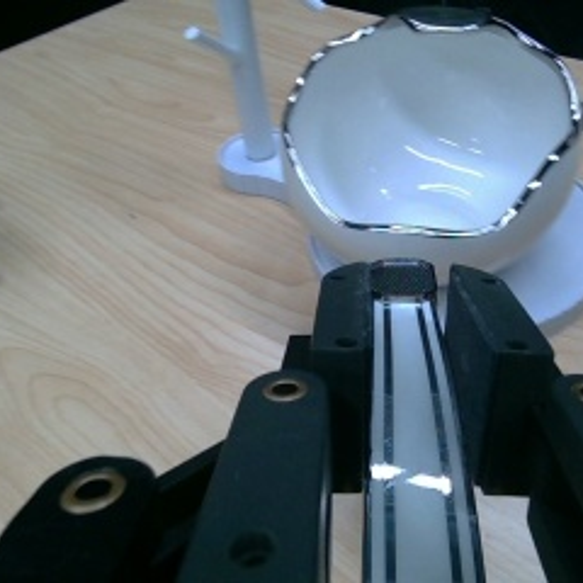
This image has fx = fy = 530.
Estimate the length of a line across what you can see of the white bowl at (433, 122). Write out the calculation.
Real size ≈ 13.1 cm
Edge pixels: (285, 112), (578, 170)
Size in pixels = √((578 − 285)² + (170 − 112)²) = 299 px
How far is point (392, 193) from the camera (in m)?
0.30
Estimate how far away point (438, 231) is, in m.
0.21
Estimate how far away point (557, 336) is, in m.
0.26
